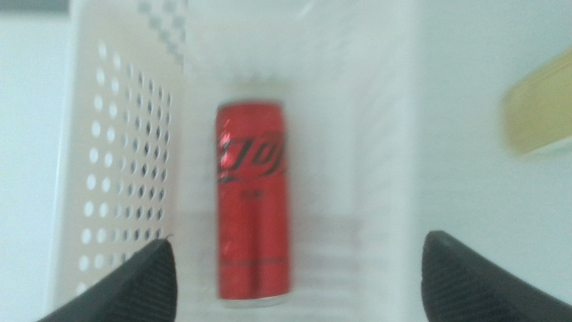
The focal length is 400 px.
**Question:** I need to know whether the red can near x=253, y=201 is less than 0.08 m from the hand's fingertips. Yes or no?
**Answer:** no

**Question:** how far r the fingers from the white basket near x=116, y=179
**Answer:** 0.155 m

